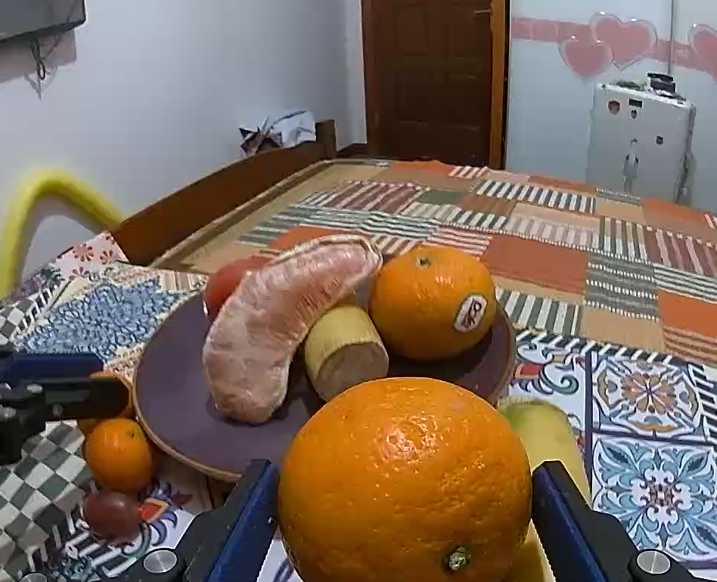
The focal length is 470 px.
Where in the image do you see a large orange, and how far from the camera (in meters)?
(405, 500), 0.086 meters

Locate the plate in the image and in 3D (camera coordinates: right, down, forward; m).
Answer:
[174, 383], at (-0.095, 0.045, 0.224)

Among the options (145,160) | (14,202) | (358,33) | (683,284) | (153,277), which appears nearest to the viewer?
(153,277)

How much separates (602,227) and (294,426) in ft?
2.893

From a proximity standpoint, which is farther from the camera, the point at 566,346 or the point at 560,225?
the point at 560,225

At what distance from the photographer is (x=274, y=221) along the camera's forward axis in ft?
3.245

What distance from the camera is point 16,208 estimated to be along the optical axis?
3.463 ft

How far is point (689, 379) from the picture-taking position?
0.210 metres

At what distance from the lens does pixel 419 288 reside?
0.211 m

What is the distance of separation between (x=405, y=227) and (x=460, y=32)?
1977 mm

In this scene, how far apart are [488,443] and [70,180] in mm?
1473

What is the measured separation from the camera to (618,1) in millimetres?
1426

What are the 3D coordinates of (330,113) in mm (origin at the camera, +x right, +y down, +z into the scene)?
(-176, -1048, 2622)

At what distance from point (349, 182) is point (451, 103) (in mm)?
1637

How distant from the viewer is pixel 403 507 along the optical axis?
85mm

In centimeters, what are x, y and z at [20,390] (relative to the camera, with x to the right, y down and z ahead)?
(-13.4, 3.3, 14.5)

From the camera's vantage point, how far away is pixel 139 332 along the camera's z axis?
0.303 metres

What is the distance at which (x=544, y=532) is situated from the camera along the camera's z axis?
88 mm

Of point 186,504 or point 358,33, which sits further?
point 358,33
